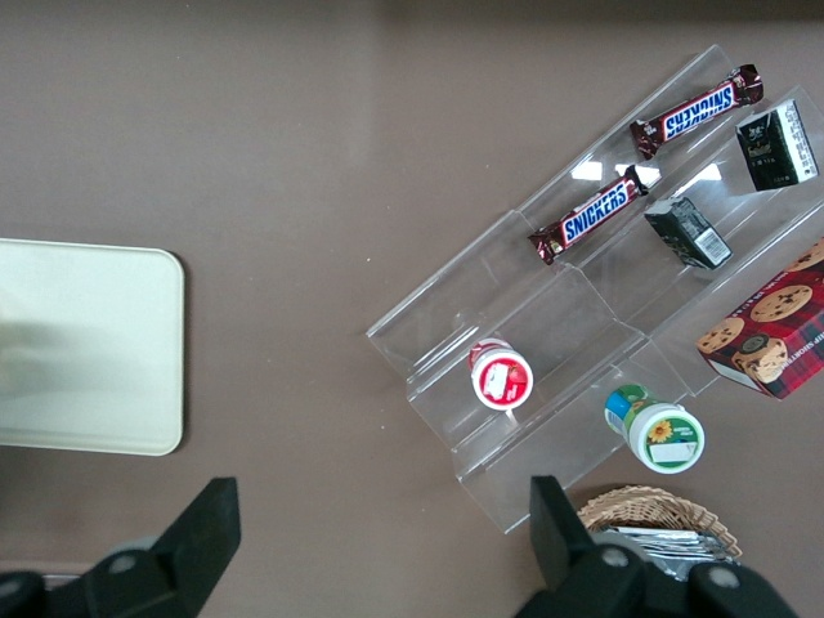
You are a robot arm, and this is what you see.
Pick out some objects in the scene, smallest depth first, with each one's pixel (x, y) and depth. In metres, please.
white jar with green label: [663, 435], 0.377 m
white jar with red lid: [501, 377], 0.415 m
chocolate bar: [677, 222], 0.484 m
chocolate bar: [550, 241], 0.530 m
wicker basket: [630, 506], 0.593 m

